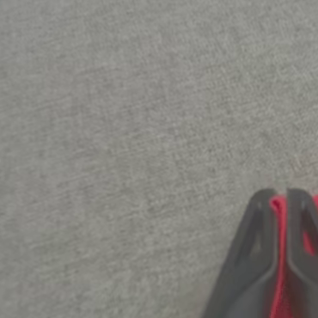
[INFO] extra camera distance the surface at (x=94, y=130) compared to the surface at (x=117, y=277): 0.03 m
[INFO] depth at the surface at (x=268, y=63): 0.13 m
[INFO] the surface at (x=94, y=66) or the surface at (x=315, y=131) nearer camera: the surface at (x=315, y=131)
[INFO] estimated depth of the surface at (x=174, y=147): 0.12 m
[INFO] distance camera to the surface at (x=243, y=204): 0.10 m
[INFO] estimated 3D distance, the surface at (x=94, y=66) to the surface at (x=94, y=130): 0.03 m
